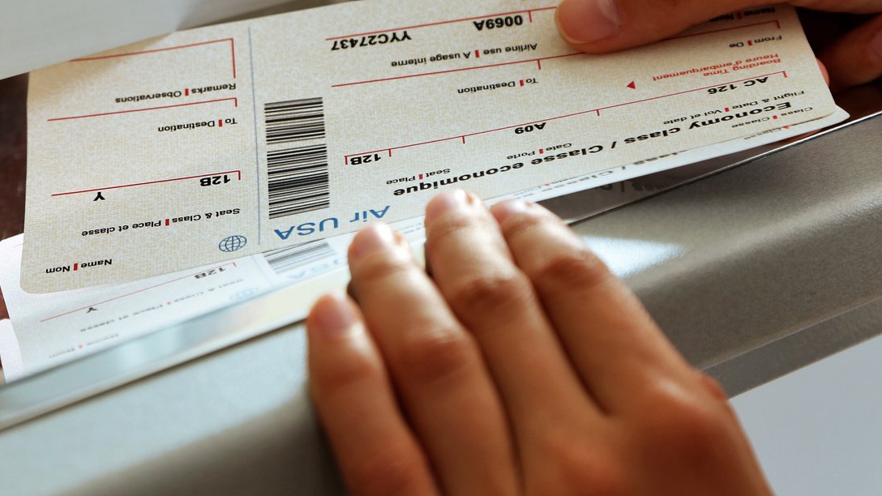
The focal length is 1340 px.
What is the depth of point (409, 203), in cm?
30.0
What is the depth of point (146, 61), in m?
0.333
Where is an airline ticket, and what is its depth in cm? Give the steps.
Location: (374, 123)
Opposite edges: (32, 173), (811, 56)
Span in pixels = √((811 - 32)² + (173 - 56)²) = 788 px
Real span ≈ 18.5 cm
Depth = focal length × real span / span in pixels = 1340 × 18.5 / 788 = 31.5 cm
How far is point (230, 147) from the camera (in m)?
0.313
